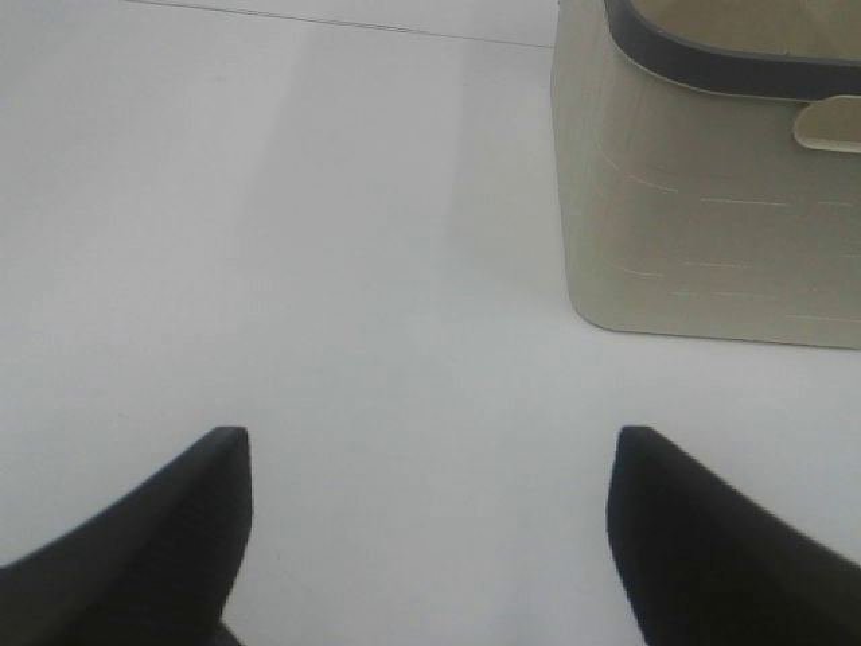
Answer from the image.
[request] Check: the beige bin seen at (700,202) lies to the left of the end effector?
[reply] Nope
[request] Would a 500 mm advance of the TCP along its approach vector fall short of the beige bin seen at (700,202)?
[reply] Nope
